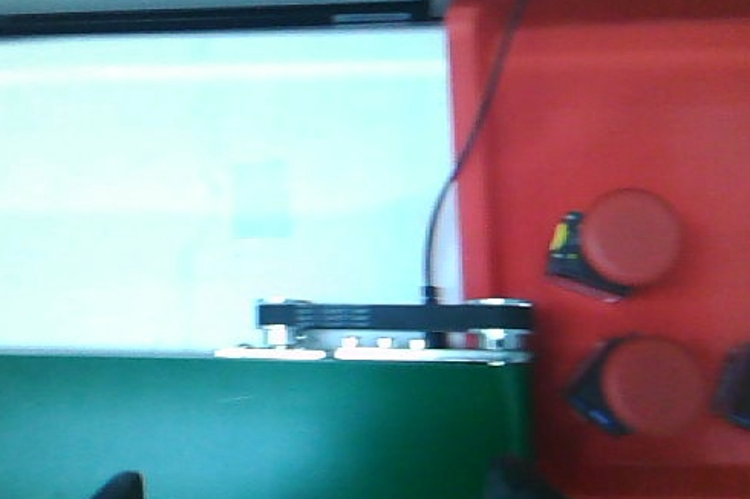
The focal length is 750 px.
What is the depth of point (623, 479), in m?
0.338
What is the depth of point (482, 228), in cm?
34.0
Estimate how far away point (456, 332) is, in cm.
30.0
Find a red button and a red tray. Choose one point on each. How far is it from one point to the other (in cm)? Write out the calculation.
Red button: at (631, 228), depth ~ 28.8 cm
Red tray: at (658, 86), depth ~ 36.8 cm
Offset in the image plane ~ 9.1 cm
Depth offset = 36.8 - 28.8 = 8.0 cm
Distance = sqrt(offset in the image plane**2 + depth offset**2) = sqrt(9.1**2 + 8.0**2) = 12.1 cm
